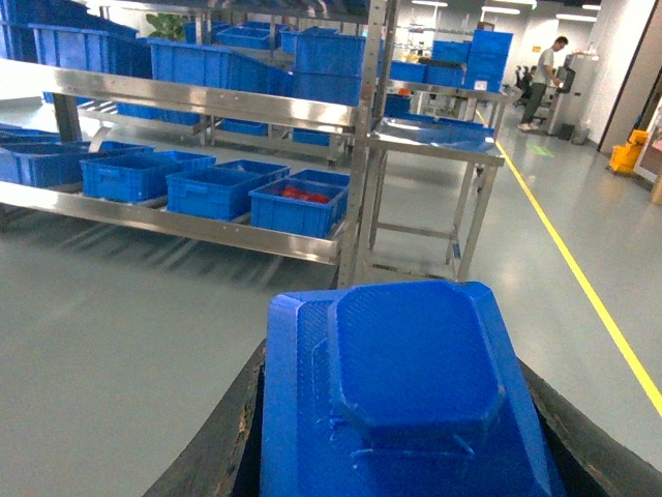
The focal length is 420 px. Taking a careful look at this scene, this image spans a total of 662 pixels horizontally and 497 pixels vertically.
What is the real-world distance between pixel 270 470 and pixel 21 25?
225.9cm

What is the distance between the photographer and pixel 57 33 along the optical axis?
1.626 m

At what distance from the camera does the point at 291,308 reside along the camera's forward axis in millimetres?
77

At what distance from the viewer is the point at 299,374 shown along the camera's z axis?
0.232 feet

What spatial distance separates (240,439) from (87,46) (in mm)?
2024

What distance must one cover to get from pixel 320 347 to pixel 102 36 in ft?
6.465

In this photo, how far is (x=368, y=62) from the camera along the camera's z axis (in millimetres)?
1538

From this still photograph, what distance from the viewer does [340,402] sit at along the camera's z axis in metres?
0.061

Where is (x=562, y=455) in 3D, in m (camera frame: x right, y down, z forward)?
(0.036, 0.032, 0.067)

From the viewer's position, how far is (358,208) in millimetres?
1807

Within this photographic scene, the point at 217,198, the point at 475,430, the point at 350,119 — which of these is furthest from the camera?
the point at 217,198

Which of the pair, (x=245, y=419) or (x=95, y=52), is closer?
(x=245, y=419)

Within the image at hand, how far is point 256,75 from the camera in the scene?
1.881m

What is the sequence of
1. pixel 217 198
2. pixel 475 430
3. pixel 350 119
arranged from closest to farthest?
pixel 475 430
pixel 350 119
pixel 217 198

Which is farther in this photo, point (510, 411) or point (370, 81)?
point (370, 81)

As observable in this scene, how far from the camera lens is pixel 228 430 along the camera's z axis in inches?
2.67

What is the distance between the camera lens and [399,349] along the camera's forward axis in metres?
0.067

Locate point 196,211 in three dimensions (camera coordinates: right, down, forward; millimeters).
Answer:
(-655, -213, 1899)

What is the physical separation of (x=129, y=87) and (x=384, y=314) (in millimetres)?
1892

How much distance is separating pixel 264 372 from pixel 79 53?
203.9cm

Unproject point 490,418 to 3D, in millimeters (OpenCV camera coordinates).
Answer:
(22, 24, 61)

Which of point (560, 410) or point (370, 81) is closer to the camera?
point (560, 410)

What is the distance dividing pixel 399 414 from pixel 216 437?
30 millimetres
